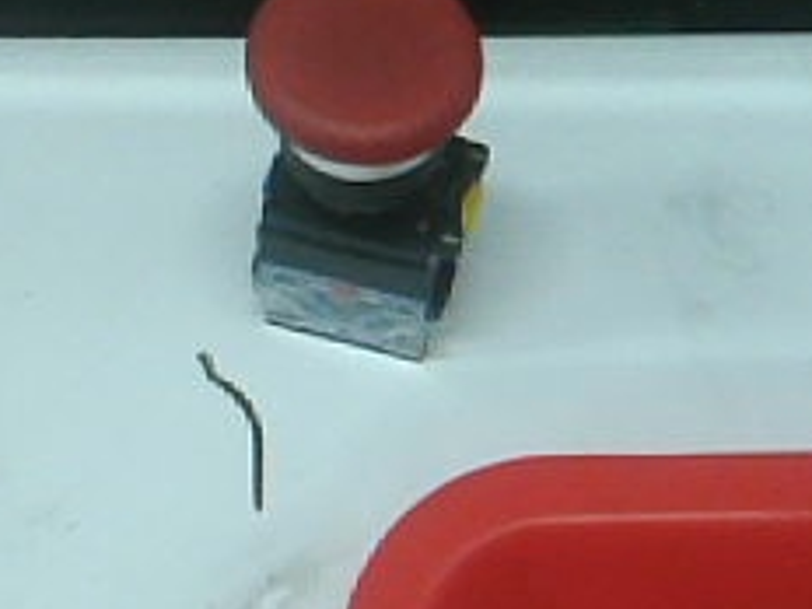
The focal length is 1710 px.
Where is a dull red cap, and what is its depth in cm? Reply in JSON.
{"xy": [358, 43], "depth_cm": 27.6}
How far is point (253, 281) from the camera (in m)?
0.323
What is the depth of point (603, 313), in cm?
34.1
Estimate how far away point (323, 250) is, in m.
0.306
